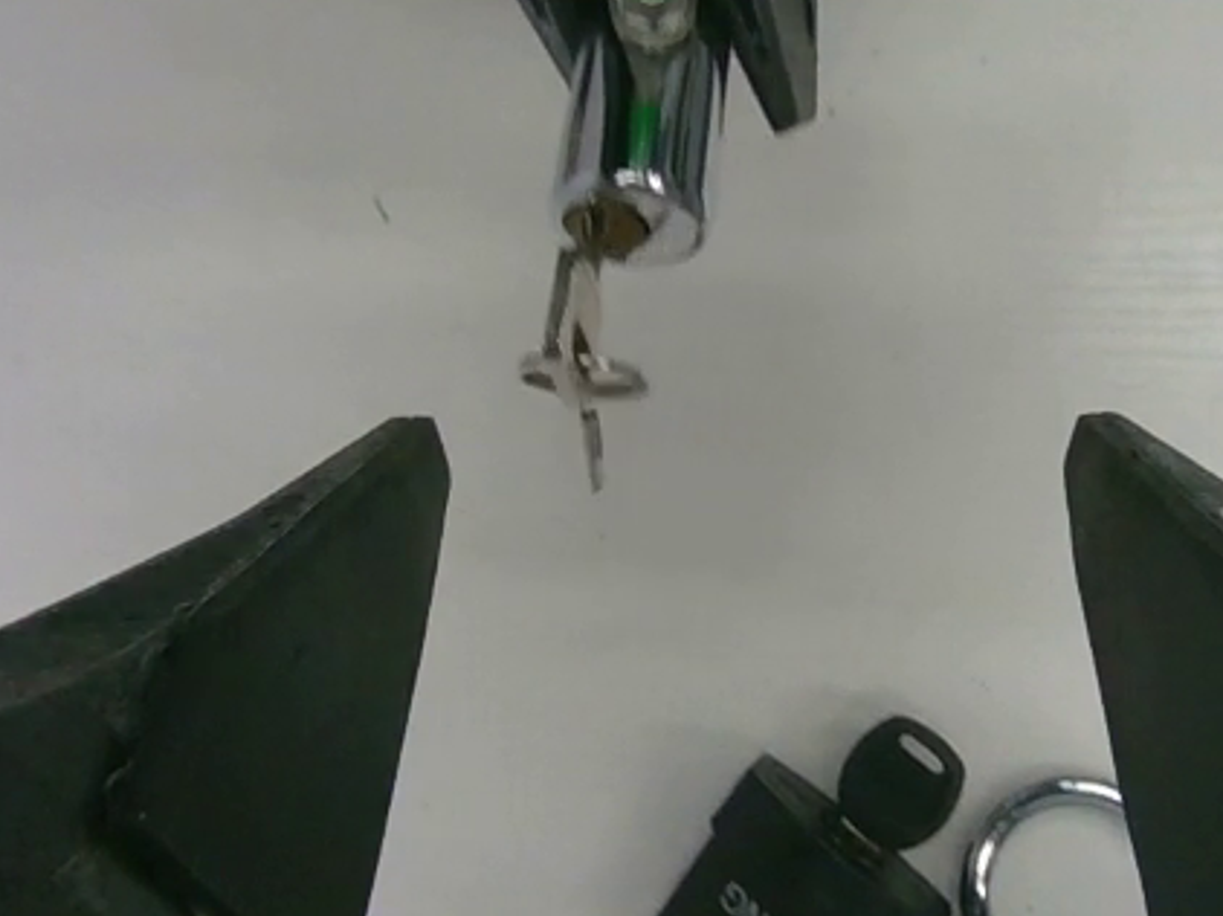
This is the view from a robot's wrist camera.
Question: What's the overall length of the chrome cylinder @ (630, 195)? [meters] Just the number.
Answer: 0.027

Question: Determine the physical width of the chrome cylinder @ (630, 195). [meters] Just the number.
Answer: 0.019

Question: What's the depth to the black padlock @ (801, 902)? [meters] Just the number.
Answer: 0.277

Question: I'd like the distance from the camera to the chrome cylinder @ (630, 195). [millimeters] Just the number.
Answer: 158

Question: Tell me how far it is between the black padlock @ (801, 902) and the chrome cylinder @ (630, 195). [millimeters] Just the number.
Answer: 192

